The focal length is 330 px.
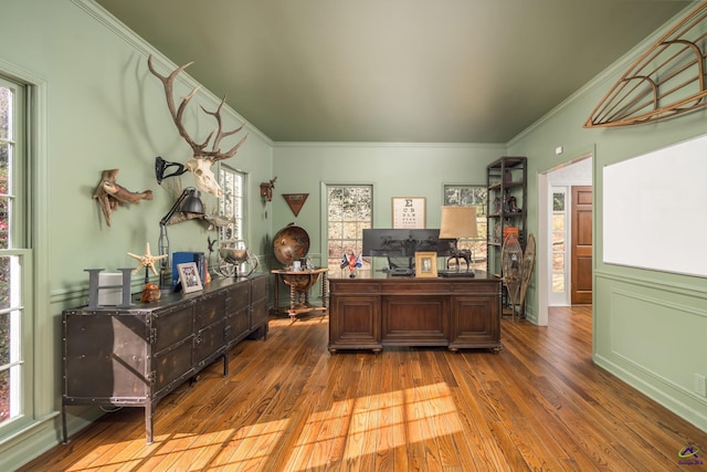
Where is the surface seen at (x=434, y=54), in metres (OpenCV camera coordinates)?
(0.69, -1.53, 2.83)

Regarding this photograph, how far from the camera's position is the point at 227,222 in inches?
148

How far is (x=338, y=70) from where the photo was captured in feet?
10.2

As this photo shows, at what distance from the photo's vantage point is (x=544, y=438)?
6.75 feet

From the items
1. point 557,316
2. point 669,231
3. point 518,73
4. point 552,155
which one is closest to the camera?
point 669,231

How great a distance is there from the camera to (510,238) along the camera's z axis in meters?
5.00

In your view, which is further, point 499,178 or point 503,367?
point 499,178

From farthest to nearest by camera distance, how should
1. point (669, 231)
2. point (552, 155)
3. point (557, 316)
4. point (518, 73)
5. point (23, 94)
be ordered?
point (557, 316), point (552, 155), point (518, 73), point (669, 231), point (23, 94)

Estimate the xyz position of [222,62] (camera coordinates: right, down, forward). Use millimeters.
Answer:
(-1168, -1548, 2988)

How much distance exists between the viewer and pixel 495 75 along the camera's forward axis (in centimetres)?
322

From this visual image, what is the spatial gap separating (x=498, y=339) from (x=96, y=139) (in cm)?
393

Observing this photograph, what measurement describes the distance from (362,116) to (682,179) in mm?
3212

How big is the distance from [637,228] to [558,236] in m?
3.54

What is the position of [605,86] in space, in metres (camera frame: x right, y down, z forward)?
(2.38, -1.40, 3.15)

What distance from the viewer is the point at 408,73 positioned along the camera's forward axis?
125 inches

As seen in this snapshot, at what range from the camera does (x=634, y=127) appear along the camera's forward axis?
2.79m

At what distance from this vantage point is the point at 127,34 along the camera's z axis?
2488 millimetres

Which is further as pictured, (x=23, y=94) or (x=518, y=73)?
(x=518, y=73)

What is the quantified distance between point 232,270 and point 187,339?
1.62 meters

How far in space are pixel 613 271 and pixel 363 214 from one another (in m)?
3.63

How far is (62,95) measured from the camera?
80.4 inches

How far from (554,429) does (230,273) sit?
328 cm

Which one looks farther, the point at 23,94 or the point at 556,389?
the point at 556,389
